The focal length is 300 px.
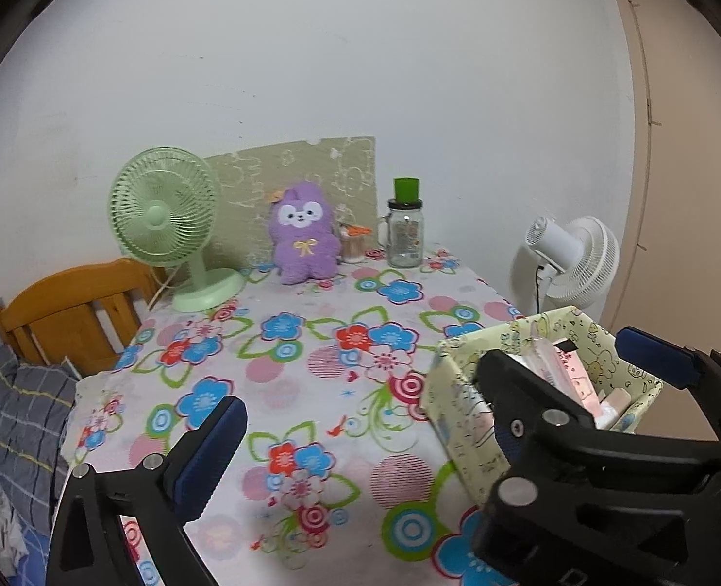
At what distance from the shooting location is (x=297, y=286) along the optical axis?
58.6 centimetres

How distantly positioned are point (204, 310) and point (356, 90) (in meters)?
0.572

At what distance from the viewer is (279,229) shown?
0.589m

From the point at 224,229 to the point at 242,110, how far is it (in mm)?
284

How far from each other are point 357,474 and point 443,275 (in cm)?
44.1

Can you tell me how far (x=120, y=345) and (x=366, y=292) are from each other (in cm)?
76.4

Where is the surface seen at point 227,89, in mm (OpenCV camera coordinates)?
(-295, -457, 502)

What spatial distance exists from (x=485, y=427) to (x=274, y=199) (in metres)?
0.594

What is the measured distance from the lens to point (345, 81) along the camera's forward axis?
55.2cm

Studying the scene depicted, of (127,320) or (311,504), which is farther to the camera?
(127,320)

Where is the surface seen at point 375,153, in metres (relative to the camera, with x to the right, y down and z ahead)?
(0.032, -0.327, 0.646)

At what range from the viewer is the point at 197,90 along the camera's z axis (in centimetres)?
48.3

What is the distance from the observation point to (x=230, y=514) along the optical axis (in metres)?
0.196

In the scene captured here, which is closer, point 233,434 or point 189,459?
point 189,459

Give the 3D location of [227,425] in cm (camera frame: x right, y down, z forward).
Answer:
(-4.8, 4.6, 9.1)

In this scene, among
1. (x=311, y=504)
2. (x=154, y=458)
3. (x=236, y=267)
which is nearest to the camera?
(x=154, y=458)

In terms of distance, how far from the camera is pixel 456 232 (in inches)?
30.47

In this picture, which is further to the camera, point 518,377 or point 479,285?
point 479,285

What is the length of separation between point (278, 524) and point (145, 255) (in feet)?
1.541

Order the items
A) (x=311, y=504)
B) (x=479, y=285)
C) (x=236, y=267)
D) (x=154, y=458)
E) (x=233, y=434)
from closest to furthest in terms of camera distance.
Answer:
1. (x=154, y=458)
2. (x=233, y=434)
3. (x=311, y=504)
4. (x=479, y=285)
5. (x=236, y=267)

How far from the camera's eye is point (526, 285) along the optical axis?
2.990ft

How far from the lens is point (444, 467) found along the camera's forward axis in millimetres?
236

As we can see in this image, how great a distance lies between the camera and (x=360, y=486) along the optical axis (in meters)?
0.227
